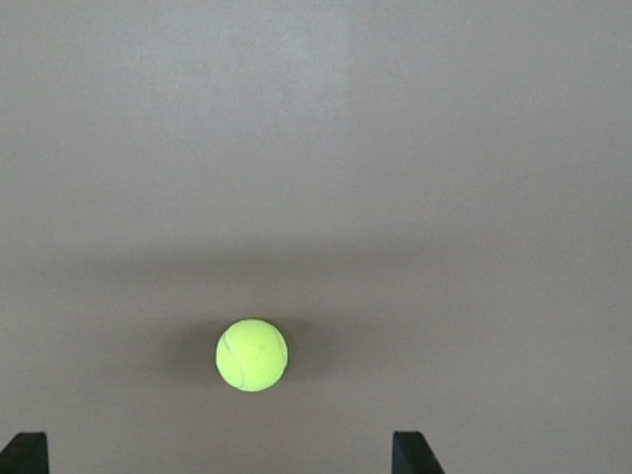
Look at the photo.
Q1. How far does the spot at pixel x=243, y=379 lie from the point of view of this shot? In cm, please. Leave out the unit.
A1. 50.6

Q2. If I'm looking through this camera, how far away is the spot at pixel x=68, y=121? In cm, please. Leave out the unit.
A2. 49.4

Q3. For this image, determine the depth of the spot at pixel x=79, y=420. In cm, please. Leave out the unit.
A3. 54.8

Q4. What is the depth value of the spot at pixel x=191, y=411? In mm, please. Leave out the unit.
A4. 558

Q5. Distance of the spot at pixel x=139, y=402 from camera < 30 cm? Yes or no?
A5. no

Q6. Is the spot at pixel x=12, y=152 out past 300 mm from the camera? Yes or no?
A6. yes

